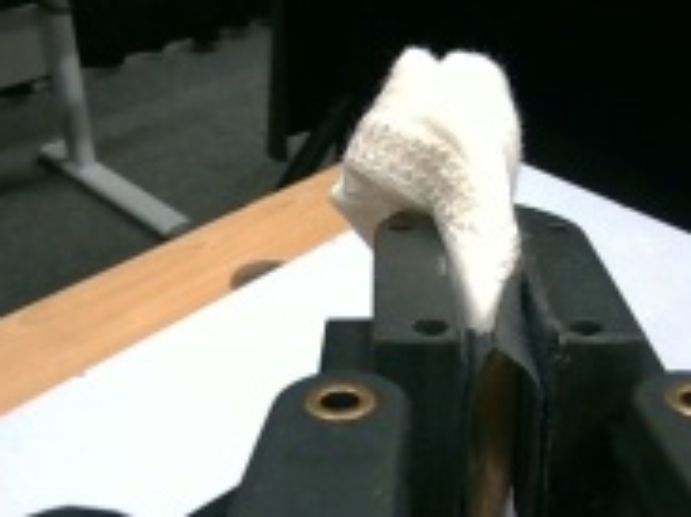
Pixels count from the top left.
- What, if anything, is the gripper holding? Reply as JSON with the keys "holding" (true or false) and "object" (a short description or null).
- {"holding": true, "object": "white fabric item"}
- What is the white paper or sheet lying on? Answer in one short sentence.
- The white sheet is lying on a wooden table.
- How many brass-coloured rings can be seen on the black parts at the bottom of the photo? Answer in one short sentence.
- There are two brass-coloured rings, one of them cut off by the right edge.
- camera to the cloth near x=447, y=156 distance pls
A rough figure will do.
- 111 millimetres.
